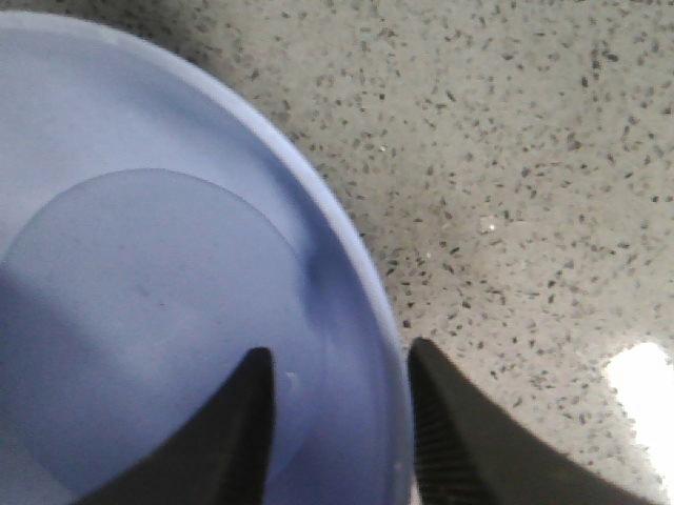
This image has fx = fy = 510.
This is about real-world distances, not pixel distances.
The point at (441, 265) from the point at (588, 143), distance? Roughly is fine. approximately 56mm
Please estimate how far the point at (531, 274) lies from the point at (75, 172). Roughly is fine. approximately 137mm
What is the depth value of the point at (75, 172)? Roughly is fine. approximately 149mm
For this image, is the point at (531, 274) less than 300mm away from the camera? yep
